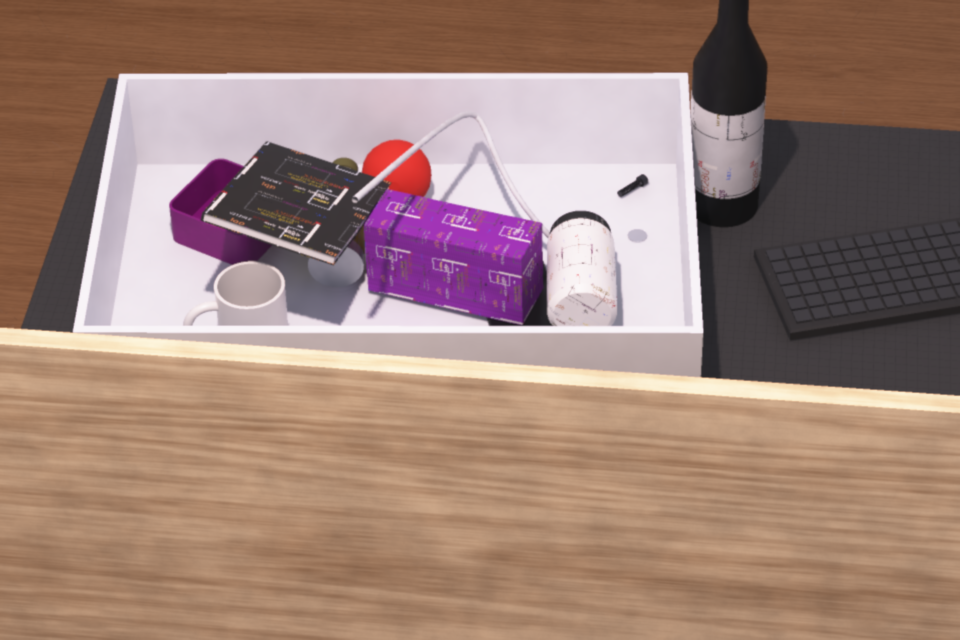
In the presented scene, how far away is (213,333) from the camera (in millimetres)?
2696

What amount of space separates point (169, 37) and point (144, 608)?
2.03 metres

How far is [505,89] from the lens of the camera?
9.795 feet

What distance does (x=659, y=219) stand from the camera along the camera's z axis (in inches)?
117.50

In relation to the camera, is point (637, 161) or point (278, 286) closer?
point (278, 286)

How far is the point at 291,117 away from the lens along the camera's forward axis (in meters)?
3.02

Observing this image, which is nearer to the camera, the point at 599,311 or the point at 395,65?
the point at 599,311

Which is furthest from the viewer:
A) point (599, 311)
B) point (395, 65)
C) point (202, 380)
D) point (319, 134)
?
point (395, 65)

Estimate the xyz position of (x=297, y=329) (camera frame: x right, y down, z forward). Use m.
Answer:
(-0.174, 0.009, 2.696)

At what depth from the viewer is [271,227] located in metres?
2.77

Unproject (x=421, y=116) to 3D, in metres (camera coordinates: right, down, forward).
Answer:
(-0.062, -0.217, 3.012)

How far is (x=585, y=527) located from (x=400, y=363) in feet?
0.78

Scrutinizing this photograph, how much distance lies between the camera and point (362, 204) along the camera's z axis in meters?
2.86

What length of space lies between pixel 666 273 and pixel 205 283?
0.48 m

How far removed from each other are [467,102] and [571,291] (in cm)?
31.6

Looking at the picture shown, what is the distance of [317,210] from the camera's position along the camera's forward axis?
2826 mm

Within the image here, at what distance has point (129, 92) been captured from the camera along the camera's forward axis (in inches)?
117.99
